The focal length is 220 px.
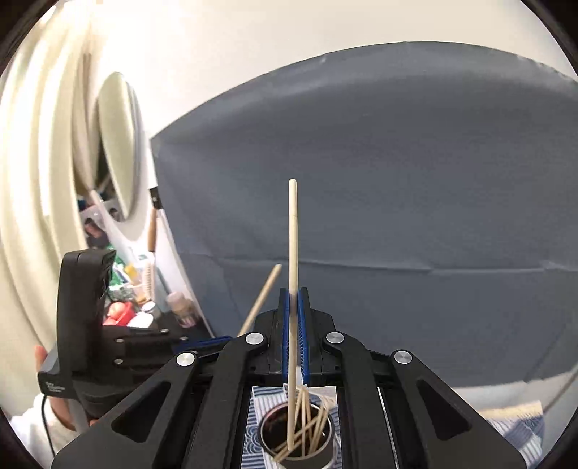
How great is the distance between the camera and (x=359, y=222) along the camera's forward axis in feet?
0.950

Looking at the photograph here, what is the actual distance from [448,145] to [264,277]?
368 millimetres

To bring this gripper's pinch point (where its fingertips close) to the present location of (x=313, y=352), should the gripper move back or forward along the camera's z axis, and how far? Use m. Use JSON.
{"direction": "back", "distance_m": 0.055}

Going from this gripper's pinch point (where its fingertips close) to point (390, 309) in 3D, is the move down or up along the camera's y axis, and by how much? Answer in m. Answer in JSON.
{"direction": "down", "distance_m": 0.072}

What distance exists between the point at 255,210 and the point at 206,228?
0.488 feet

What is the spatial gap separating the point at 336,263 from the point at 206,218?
0.277m

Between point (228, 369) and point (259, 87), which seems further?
point (259, 87)

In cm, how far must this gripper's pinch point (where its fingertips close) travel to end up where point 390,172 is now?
20.8

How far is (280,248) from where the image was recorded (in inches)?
14.54

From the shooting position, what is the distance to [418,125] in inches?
8.03

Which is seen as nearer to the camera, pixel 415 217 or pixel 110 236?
pixel 415 217

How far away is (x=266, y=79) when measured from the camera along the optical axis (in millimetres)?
266

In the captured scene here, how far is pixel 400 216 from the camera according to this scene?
25.9cm

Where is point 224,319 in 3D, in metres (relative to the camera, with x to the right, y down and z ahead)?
(-0.175, 0.219, 0.566)

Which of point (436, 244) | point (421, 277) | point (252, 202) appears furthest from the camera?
point (252, 202)

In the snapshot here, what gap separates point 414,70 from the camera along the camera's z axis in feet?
0.571

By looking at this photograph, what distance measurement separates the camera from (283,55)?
0.790 ft

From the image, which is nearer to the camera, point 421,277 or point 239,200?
point 421,277

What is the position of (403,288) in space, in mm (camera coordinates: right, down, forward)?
(168, 71, 289)

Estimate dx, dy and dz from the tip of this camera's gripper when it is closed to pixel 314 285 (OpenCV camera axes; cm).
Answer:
(4.2, 3.9, 23.4)

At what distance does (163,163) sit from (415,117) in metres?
0.519

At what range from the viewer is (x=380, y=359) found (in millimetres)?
68

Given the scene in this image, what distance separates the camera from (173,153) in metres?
0.422

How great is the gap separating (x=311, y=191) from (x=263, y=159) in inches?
3.58

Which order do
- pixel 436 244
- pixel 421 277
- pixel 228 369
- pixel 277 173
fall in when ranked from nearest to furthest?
pixel 228 369 → pixel 436 244 → pixel 421 277 → pixel 277 173

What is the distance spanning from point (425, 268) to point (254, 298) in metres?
0.335

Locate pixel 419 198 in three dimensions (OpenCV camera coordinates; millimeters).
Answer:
(163, -52, 238)
